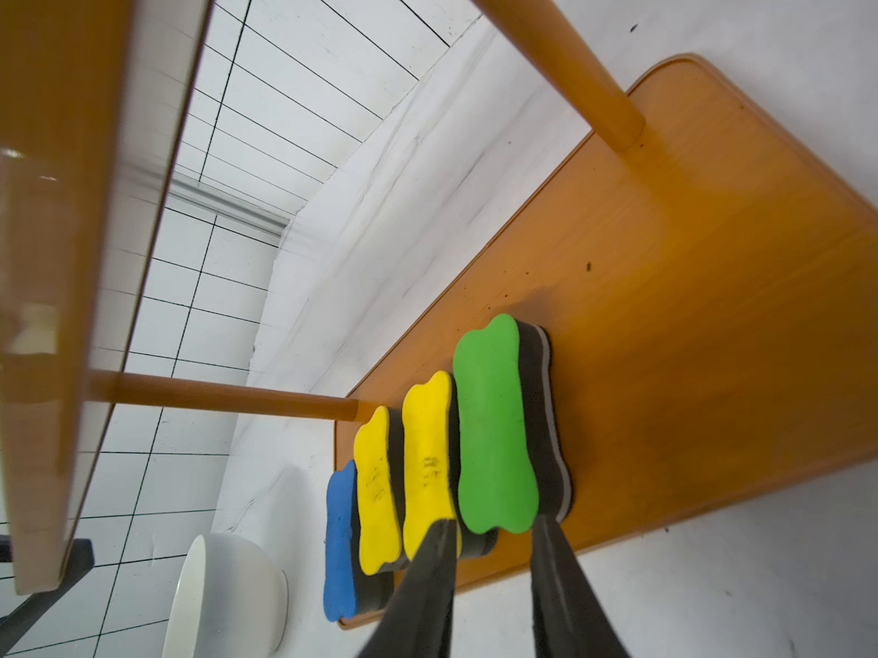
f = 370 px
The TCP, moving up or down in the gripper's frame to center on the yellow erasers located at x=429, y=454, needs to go 1.2 inches down.
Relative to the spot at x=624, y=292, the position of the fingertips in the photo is lower.
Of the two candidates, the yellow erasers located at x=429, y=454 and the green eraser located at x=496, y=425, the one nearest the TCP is the green eraser.
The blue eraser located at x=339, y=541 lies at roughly 7.9 inches from the camera.
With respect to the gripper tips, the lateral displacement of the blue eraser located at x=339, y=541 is 3.3 inches to the left.
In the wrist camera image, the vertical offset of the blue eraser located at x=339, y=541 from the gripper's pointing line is 3.9 inches down.
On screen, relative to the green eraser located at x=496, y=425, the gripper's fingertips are lower.
